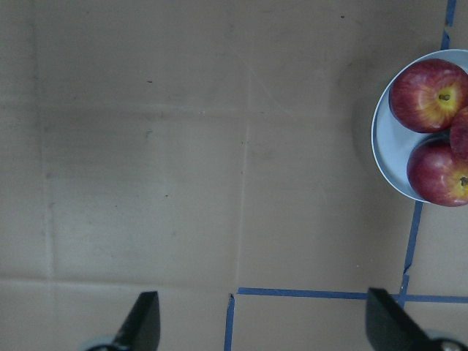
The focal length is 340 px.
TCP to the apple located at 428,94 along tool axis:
20 centimeters
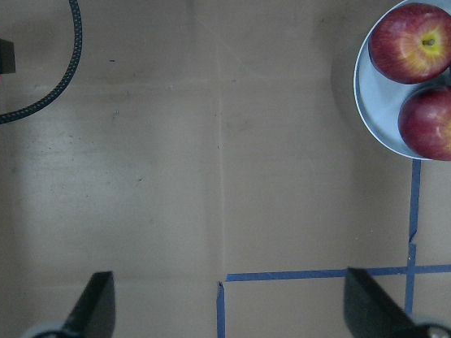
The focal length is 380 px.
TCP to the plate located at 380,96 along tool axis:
28 centimeters
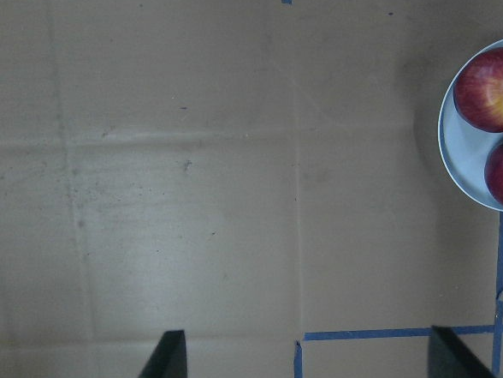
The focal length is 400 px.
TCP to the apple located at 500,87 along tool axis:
21 centimeters
